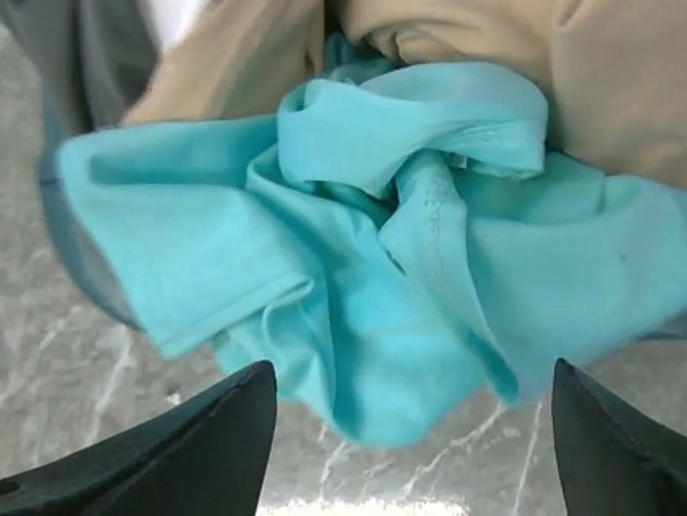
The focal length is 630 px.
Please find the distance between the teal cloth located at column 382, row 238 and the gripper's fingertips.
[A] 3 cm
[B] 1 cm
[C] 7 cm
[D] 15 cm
C
